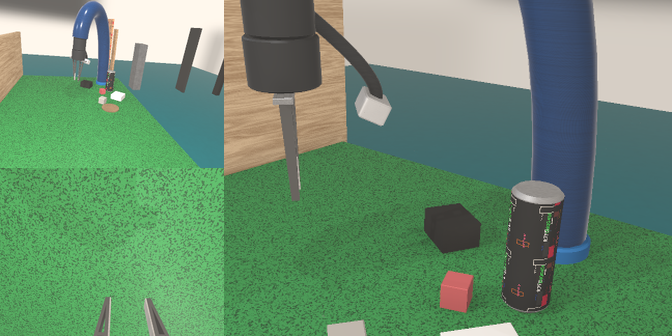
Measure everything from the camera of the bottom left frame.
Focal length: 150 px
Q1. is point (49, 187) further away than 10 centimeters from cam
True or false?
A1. true

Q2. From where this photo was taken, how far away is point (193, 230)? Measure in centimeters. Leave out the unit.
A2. 18.6

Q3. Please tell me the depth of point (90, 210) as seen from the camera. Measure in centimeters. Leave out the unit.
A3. 18.6

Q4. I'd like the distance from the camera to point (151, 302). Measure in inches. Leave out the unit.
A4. 4.0

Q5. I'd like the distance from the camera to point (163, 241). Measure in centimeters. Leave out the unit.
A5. 19.5

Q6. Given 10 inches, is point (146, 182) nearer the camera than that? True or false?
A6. true

